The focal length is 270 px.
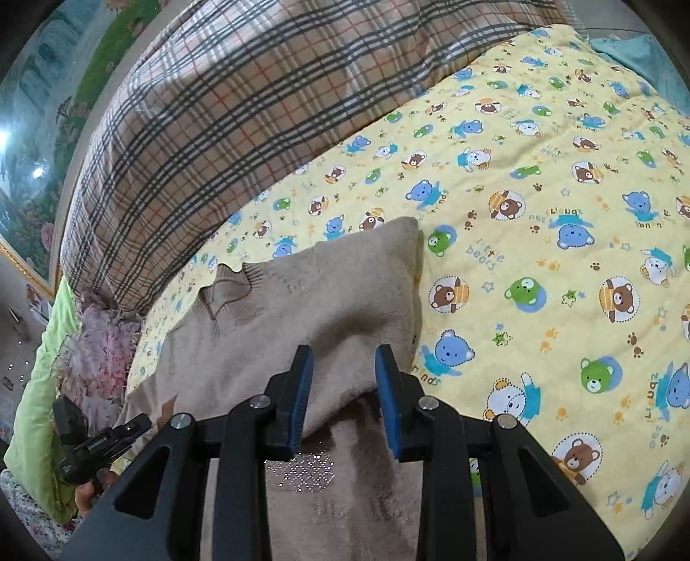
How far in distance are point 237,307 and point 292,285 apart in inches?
2.93

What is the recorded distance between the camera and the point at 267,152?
370mm

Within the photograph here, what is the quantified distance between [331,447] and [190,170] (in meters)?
0.441

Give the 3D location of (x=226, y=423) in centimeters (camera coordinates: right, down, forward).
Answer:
(-3.5, 4.1, 6.7)

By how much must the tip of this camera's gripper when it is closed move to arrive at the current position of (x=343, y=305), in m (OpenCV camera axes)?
(-0.001, -0.022, 0.062)

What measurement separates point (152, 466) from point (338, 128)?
0.418 m

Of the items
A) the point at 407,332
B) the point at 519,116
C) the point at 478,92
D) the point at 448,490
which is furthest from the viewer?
the point at 478,92

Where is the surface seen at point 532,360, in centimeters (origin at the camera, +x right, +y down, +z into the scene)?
(10.9, 4.3, 12.1)

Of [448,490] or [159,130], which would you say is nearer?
[448,490]

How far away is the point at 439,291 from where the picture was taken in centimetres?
19.0

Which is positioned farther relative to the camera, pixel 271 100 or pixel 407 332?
pixel 271 100

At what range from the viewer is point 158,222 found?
41.4cm

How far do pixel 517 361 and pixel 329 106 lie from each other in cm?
38.4

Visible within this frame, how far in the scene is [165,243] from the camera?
0.452 m

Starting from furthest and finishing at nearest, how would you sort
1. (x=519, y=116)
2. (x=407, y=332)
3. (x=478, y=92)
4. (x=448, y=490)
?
(x=478, y=92) > (x=519, y=116) > (x=407, y=332) > (x=448, y=490)

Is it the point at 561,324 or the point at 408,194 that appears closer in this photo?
the point at 561,324

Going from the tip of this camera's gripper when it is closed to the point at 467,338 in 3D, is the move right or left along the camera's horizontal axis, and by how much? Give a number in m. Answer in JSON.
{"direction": "right", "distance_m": 0.079}

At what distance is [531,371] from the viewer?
118mm

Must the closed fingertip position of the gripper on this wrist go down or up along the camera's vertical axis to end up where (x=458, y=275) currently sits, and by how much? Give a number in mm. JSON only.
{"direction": "up", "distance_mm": 44}

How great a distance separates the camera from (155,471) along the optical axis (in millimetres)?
47

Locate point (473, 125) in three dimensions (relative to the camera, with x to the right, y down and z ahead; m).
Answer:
(0.142, -0.175, 0.227)

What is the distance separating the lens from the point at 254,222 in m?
0.379

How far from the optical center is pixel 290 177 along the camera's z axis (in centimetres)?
38.0

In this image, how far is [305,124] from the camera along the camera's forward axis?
1.123 ft

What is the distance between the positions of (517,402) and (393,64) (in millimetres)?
419

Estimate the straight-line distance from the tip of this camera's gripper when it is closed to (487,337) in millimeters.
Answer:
92

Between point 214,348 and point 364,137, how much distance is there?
0.350 meters
